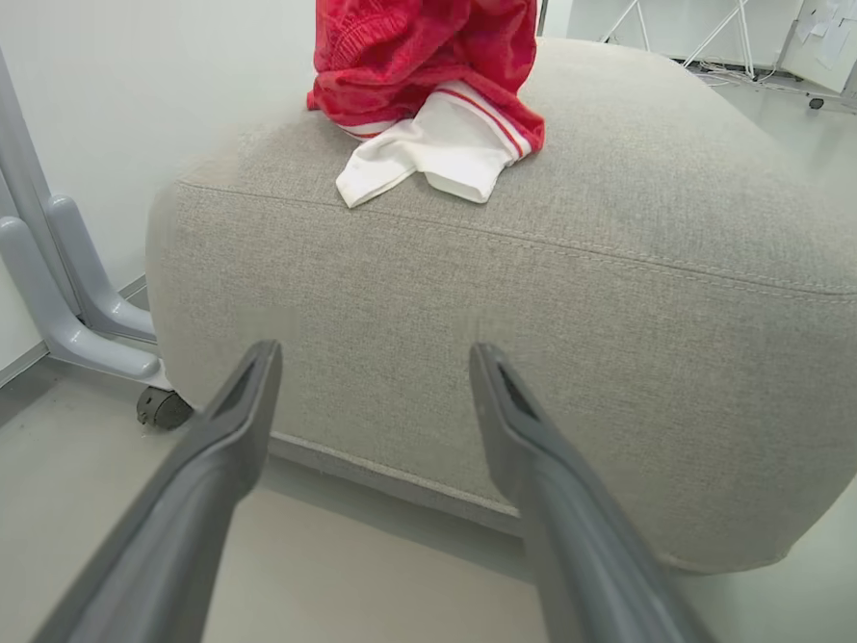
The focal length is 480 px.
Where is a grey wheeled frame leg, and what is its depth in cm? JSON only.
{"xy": [111, 316], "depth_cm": 59.4}
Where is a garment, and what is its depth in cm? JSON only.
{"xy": [423, 61], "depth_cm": 29.5}
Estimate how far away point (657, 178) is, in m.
0.290
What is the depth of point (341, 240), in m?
0.304
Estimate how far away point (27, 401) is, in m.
0.585
